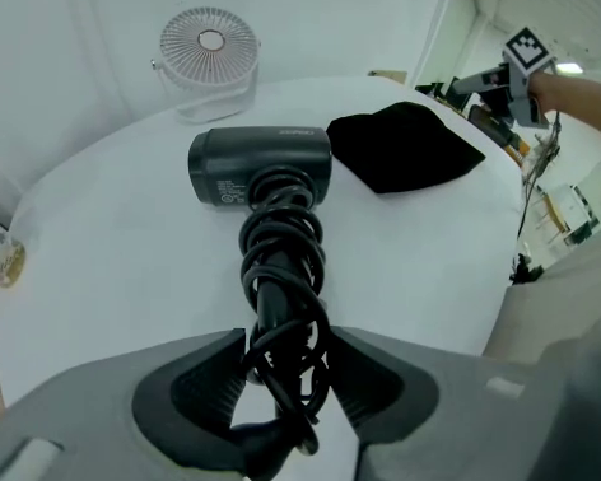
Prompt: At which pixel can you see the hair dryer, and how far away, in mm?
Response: (257, 166), 136 millimetres

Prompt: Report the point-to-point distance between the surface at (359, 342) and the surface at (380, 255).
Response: ~113 millimetres

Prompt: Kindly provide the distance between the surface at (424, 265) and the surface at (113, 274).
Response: ~307 millimetres

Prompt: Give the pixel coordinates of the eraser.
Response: not in view

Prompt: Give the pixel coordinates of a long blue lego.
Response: not in frame

